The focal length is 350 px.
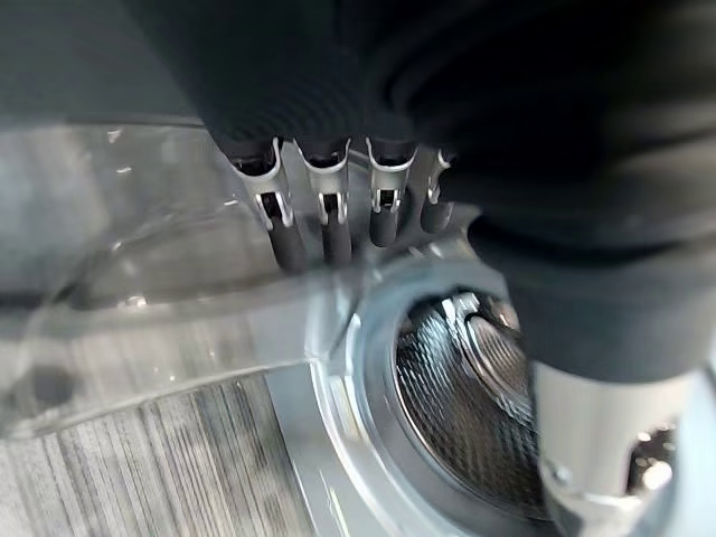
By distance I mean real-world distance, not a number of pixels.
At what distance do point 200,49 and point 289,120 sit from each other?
2.2cm

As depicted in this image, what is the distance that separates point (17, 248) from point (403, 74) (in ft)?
1.09

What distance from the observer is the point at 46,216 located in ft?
0.86

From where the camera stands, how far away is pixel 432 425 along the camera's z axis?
1.779 ft

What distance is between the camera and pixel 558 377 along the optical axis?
0.07m

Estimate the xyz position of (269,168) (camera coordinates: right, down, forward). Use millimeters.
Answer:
(-34, -42, 123)

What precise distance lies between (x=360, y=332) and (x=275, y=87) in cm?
44.7

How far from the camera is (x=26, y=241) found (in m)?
0.26

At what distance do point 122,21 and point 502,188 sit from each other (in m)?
0.25

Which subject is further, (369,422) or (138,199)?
(369,422)

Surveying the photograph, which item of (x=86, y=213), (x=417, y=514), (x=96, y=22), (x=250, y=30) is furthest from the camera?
(x=417, y=514)

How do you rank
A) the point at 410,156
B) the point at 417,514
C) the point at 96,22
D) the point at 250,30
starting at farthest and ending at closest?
the point at 417,514 > the point at 96,22 > the point at 410,156 > the point at 250,30

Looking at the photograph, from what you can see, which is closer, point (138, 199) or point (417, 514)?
point (138, 199)

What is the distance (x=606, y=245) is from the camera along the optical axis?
0.200ft

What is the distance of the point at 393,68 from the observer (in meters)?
0.06

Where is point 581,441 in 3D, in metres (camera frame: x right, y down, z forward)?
(0.046, 0.033, 0.076)

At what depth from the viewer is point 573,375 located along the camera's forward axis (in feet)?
0.24

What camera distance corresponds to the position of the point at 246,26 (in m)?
0.06

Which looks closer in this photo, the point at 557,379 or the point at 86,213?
the point at 557,379

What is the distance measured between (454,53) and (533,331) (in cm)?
5.5

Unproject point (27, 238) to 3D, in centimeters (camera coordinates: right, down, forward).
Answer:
(-25.3, -3.8, 26.2)

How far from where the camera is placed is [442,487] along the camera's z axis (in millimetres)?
511

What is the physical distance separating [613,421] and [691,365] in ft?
0.06
